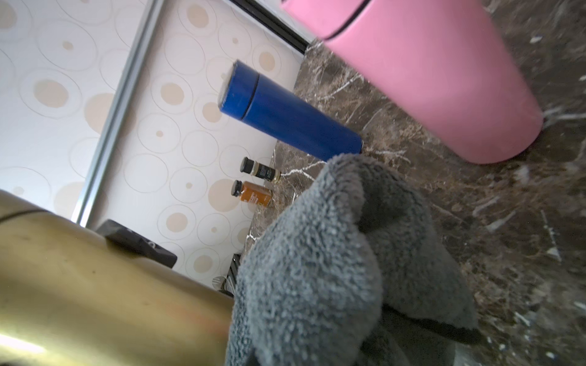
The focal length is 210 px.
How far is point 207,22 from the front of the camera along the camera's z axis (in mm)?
607

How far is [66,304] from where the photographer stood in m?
0.10

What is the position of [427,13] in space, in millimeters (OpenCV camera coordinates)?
(63, -75, 97)

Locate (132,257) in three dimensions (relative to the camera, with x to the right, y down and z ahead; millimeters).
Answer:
(-97, 42, 124)

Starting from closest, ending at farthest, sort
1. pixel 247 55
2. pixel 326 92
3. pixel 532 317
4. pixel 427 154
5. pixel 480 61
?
pixel 480 61 < pixel 532 317 < pixel 427 154 < pixel 326 92 < pixel 247 55

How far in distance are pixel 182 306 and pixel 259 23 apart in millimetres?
772

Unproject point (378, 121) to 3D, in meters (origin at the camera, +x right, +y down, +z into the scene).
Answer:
(0.134, -0.090, 0.327)

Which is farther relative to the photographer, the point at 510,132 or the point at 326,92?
the point at 326,92

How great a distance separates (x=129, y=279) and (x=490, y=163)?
293 millimetres

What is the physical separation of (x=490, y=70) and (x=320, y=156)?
0.22 metres

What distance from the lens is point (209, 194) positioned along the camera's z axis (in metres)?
0.67

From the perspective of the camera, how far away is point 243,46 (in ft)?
2.17

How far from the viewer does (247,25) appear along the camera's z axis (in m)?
0.66

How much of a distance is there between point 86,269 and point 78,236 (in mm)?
21

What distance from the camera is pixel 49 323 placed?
92 mm

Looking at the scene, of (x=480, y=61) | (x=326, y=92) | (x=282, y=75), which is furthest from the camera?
(x=282, y=75)

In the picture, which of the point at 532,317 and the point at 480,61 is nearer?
the point at 480,61

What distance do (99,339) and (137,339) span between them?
0.01 meters

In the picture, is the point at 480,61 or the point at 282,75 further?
the point at 282,75

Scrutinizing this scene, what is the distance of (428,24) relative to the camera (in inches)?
3.94

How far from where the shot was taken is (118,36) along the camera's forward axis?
52.2cm

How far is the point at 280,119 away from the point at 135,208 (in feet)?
1.79

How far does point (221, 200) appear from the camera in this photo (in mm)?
686
